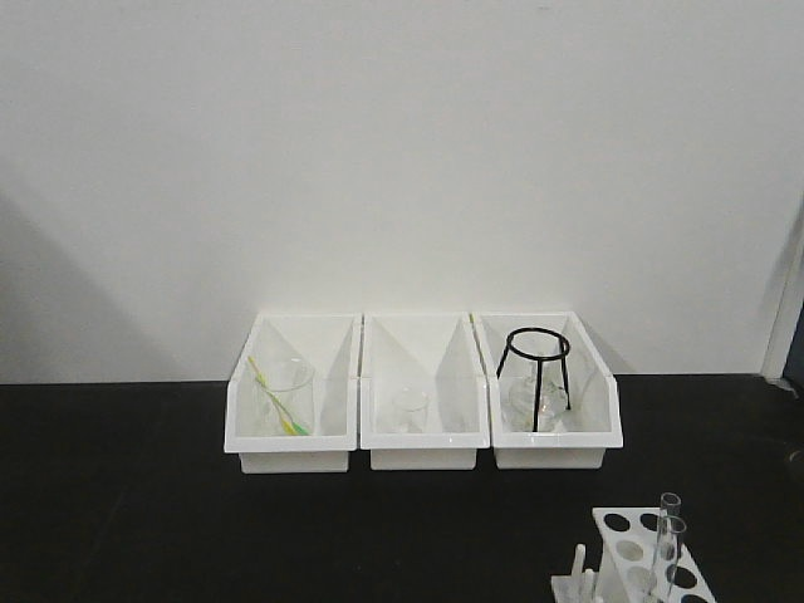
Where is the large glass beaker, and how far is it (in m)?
(280, 387), 0.927 m
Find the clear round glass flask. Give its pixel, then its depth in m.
(552, 398), 0.852 m
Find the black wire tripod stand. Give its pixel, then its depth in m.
(509, 347), 0.920 m
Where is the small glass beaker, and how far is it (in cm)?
(410, 406), 88.0 cm
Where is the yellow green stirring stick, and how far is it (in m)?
(290, 427), 0.830 m
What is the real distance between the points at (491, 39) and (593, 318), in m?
0.425
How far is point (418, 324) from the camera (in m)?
0.909
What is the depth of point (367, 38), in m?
0.764
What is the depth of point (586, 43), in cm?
77.4
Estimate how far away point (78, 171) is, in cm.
81.9
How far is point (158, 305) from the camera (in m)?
0.906
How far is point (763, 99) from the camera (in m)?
0.802
